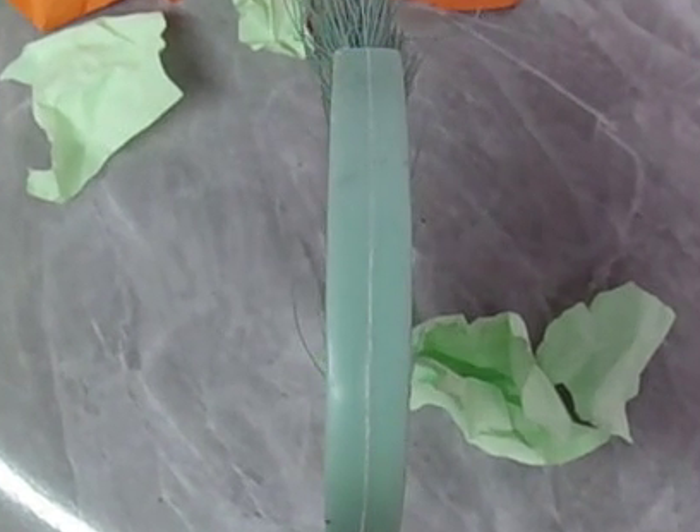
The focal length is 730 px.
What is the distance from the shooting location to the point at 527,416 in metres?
0.253

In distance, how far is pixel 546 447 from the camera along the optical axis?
10.00 inches

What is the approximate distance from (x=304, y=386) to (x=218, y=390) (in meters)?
0.032

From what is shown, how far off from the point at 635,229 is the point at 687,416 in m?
0.078

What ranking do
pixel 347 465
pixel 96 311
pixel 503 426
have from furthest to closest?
1. pixel 96 311
2. pixel 503 426
3. pixel 347 465

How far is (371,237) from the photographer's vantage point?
8.0 cm

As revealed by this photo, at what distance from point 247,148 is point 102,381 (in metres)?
0.108

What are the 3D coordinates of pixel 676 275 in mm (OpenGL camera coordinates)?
(131, -4, -271)

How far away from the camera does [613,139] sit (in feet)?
0.915

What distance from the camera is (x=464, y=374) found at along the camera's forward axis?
0.255m

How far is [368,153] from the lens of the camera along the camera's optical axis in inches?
3.29

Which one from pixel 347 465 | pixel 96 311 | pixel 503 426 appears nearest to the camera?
pixel 347 465

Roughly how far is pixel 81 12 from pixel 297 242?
0.139 m

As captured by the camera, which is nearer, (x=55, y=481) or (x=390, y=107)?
(x=390, y=107)

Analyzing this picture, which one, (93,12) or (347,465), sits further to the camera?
(93,12)

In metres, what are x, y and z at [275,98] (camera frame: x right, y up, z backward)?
(-0.030, 0.066, -0.283)

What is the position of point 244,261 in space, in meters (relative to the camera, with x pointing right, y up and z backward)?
(-0.040, 0.002, -0.274)

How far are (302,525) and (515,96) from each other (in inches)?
7.34

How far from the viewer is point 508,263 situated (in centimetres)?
27.3

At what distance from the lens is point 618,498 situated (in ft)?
0.850

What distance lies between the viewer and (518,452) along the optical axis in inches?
9.93

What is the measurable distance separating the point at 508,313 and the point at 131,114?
164 mm

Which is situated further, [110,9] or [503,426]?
[110,9]
